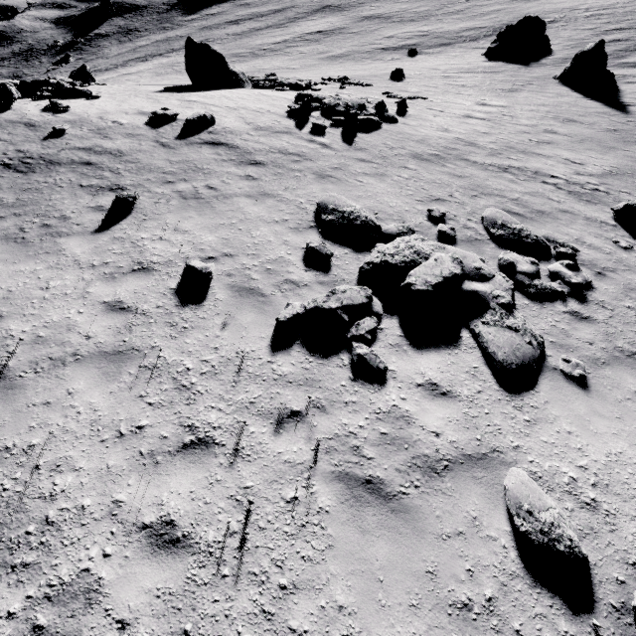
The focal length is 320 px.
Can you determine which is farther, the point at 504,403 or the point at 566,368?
the point at 566,368

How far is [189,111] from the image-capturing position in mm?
13648

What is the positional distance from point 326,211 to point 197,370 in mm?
5329

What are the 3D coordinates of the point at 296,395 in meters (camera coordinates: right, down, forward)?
(-0.34, 1.22, 5.02)

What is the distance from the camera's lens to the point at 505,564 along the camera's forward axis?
378 centimetres

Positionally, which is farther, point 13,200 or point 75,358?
point 13,200

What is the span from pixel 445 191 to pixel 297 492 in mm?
9922

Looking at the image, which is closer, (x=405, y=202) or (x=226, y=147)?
(x=405, y=202)

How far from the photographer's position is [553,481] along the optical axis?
446 centimetres

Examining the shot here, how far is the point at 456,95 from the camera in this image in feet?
64.9

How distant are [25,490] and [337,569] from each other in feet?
12.8

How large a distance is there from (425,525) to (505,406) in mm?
2422

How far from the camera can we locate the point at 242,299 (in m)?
6.31

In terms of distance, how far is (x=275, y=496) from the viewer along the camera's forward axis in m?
4.05

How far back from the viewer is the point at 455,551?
382cm

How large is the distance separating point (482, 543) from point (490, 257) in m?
6.44

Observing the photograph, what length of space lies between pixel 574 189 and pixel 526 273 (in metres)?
6.54

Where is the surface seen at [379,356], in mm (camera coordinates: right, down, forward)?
(1047, 656, 5449)

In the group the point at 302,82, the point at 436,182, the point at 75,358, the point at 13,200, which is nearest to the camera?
the point at 75,358

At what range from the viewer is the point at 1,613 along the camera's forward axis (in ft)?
10.4

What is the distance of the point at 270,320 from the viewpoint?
6.00 m

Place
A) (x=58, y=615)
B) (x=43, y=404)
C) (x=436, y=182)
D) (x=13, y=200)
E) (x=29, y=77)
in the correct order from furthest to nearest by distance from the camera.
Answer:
(x=29, y=77)
(x=436, y=182)
(x=13, y=200)
(x=43, y=404)
(x=58, y=615)

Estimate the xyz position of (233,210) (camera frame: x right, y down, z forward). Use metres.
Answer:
(-2.27, -2.88, 8.49)
